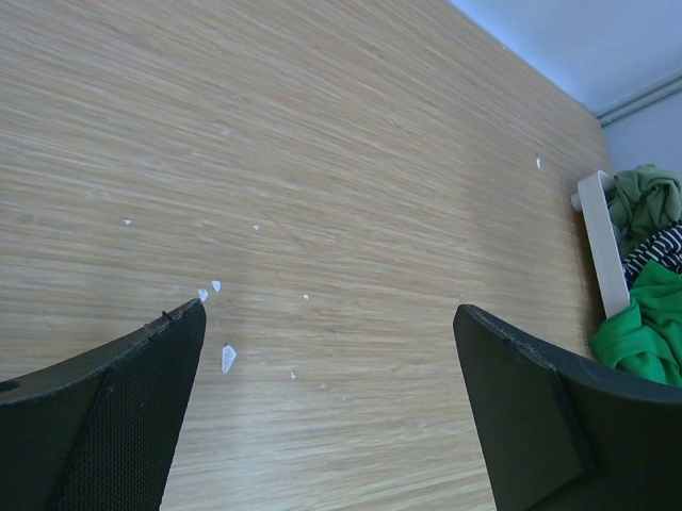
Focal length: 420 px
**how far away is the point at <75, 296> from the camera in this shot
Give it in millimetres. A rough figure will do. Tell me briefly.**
The depth is 212 millimetres.

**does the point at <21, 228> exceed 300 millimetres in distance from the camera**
nope

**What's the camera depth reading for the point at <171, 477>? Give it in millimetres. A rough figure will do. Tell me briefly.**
215 millimetres or so.

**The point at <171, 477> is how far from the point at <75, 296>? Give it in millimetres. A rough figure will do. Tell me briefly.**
Straight line: 106 millimetres.

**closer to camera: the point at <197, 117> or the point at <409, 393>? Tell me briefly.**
The point at <197, 117> is nearer the lens.

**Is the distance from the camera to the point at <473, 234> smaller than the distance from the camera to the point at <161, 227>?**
nope

